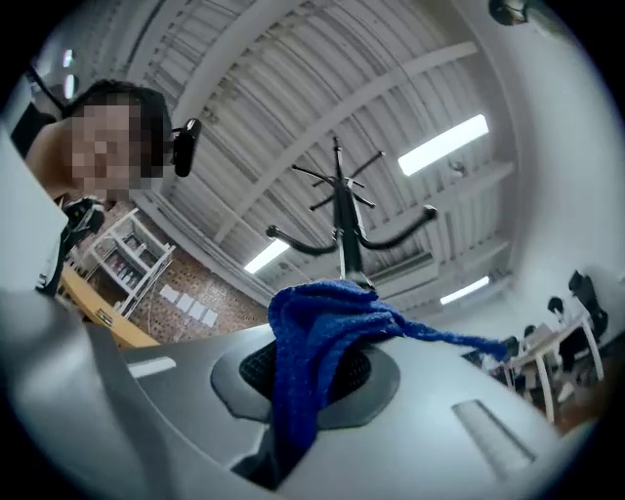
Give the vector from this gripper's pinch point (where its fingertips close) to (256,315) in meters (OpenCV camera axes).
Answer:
(-1.238, 1.529, 2.975)

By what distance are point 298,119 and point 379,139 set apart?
1.075m

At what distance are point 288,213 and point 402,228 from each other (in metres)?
1.855

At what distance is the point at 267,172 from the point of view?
1.897 metres

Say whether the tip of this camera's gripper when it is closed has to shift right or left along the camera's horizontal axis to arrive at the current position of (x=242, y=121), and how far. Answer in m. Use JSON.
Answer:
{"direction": "left", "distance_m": 0.941}

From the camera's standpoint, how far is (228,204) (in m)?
2.449

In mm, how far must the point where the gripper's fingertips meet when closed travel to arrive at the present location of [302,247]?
131

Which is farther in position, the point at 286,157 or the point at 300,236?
the point at 300,236

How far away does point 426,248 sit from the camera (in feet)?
8.201

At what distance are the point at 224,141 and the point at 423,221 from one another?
2664 mm

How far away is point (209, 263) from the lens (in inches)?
104.35

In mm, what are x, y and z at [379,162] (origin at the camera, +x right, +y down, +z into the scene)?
(939, -1155, 1743)

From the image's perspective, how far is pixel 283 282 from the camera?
327.5 centimetres

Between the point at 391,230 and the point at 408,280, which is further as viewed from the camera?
the point at 408,280

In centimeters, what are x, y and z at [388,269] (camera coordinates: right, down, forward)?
(153.0, 43.6, 269.2)

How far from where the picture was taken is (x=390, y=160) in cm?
169.6

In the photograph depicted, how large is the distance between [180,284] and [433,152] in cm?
405.7

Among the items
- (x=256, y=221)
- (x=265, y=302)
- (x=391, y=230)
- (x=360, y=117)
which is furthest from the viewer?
(x=265, y=302)

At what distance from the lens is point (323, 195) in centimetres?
217.5

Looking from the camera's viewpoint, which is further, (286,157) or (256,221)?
(256,221)

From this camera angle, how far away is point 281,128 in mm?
1625

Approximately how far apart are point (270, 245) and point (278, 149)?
1.373m

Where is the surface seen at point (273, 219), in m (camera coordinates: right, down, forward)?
(-0.654, -0.495, 2.547)

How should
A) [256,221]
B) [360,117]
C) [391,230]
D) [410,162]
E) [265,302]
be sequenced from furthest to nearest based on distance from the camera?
[265,302]
[256,221]
[391,230]
[360,117]
[410,162]

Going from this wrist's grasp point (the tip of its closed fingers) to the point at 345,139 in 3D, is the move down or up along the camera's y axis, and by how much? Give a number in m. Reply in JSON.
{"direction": "up", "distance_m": 1.449}

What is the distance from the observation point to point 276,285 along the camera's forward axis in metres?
3.390

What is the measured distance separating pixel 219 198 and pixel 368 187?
2.543m
